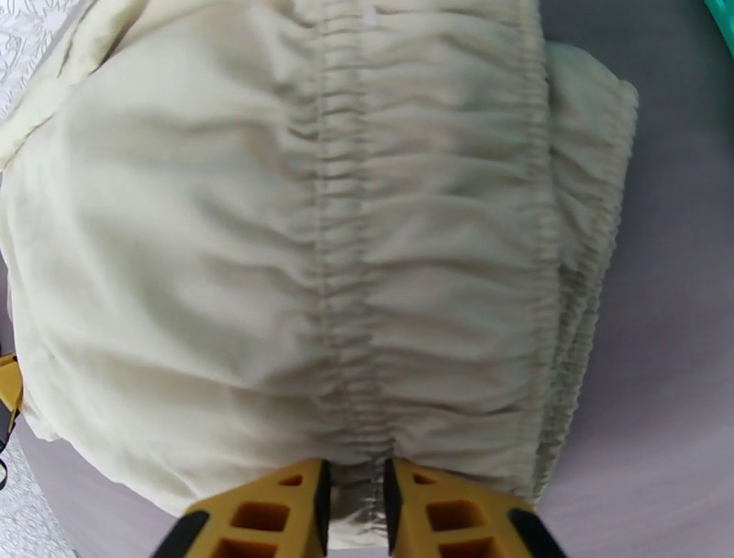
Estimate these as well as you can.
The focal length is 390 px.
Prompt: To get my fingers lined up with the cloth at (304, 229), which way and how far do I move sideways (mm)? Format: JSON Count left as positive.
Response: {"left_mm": 15}

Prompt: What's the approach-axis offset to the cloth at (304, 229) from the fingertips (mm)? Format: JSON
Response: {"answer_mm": 17}

